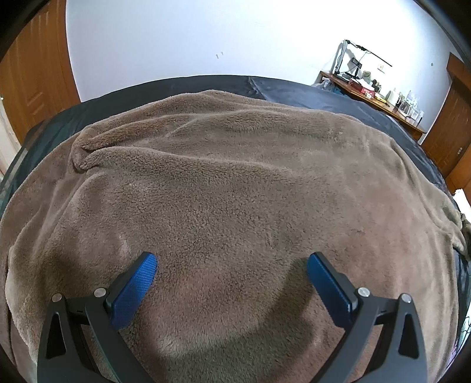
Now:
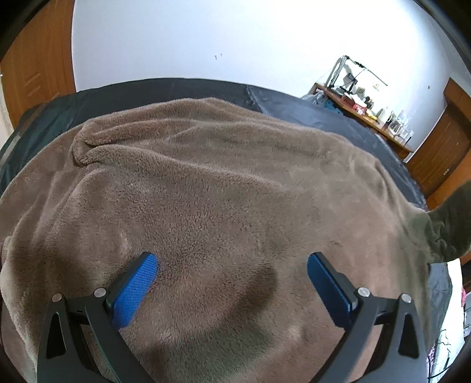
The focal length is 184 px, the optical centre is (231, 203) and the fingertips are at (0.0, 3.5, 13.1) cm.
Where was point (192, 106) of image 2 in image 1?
[190, 100]
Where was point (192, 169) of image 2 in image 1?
[190, 162]
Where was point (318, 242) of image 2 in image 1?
[337, 232]
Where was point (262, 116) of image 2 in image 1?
[265, 102]
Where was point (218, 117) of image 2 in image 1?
[218, 107]
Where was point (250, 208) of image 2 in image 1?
[257, 198]
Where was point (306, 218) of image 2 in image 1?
[321, 205]
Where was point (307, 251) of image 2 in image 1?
[325, 241]
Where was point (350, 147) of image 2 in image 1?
[362, 126]
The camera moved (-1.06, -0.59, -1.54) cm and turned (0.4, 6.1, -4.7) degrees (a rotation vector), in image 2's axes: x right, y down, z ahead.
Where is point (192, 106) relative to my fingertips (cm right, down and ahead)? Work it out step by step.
Match in image 1: (190, 100)
Lens distortion: significant, but it mostly cancels in the depth
With the camera's turn undone = (190, 100) rotated by (-0.4, -6.1, 4.7) degrees = (178, 95)
Parallax in x = 178 - 192 = -14 px
Pixels from centre = 178 - 231 = -53 px
Depth = (focal length * move right - pixels from centre * move ahead) / parallax = (184 * (-1.06) - (-53) * (-1.54)) / (-14) = (-195.04 - 81.62) / (-14) = -276.66 / (-14) = 19.8 cm
Right of the camera: about -4.6 cm
Down from the camera: about -11.7 cm
From the fingertips = (right, down, depth) - fingertips = (-4.6, -11.7, 19.8) - (0.0, 3.5, 13.1) = (-4.6, -15.2, 6.7) cm
Between the fingers? no
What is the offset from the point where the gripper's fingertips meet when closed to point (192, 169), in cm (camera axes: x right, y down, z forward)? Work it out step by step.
Match in image 1: (190, 162)
Lens distortion: small
With the camera's turn undone = (190, 162) rotated by (-0.4, -6.1, 4.7) degrees = (173, 158)
Parallax in x = 173 - 192 = -19 px
Pixels from centre = 173 - 231 = -58 px
Depth = (focal length * move right - pixels from centre * move ahead) / parallax = (184 * (-1.06) - (-58) * (-1.54)) / (-19) = (-195.04 - 89.32) / (-19) = -284.36 / (-19) = 15.0 cm
Right of the camera = (x - centre x) * depth / focal length = (192 - 231) * 15.0 / 184 = -3.2 cm
Down from the camera = (y - centre y) * depth / focal length = (169 - 203) * 15.0 / 184 = -2.8 cm
From the fingertips = (right, down, depth) - fingertips = (-3.2, -2.8, 15.0) - (0.0, 3.5, 13.1) = (-3.2, -6.3, 1.9) cm
Between the fingers? no
